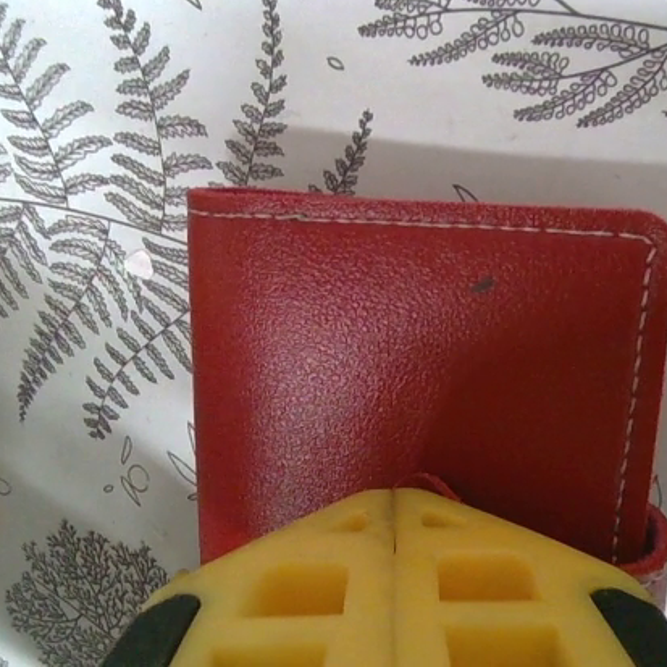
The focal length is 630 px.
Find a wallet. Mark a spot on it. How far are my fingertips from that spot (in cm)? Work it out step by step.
Where the fingertips would meet: at (393, 519), depth ≈ 9.3 cm
Wallet: at (465, 348), depth ≈ 8.7 cm
Ahead = object depth - fingertip depth = 8.7 - 9.3 = -0.6 cm
Right of the fingertips ≈ 1.0 cm
Down from the fingertips ≈ -2.6 cm
Total distance = √(ahead² + right² + down²) = √((-0.6)² + 1.0² + (-2.6)²) = 2.8 cm
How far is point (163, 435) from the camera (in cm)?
13.2
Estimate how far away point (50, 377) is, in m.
0.14
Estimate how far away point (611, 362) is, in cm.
8.2
